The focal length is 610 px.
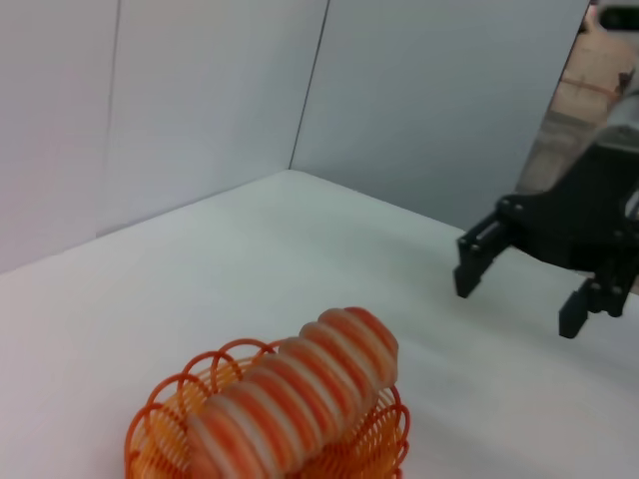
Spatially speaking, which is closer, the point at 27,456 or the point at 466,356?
the point at 27,456

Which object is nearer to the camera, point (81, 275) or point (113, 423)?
point (113, 423)

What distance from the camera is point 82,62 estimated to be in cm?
46.3

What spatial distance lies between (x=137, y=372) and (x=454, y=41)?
61.4cm

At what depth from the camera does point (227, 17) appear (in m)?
0.614

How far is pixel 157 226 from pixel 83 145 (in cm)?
13.8

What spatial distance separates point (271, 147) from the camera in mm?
814

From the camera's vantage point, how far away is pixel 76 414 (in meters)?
0.371

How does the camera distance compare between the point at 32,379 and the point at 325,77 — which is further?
the point at 325,77

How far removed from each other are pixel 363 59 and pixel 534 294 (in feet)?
1.299

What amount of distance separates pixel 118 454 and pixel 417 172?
0.629 m

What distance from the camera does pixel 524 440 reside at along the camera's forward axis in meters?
0.438

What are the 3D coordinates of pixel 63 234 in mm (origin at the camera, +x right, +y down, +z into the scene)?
(-210, -7, 517)

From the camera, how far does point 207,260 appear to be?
1.883ft

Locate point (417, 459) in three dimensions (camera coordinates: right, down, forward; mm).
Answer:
(68, 141, 396)

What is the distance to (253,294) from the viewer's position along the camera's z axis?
53.5 centimetres

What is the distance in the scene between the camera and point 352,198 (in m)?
0.846
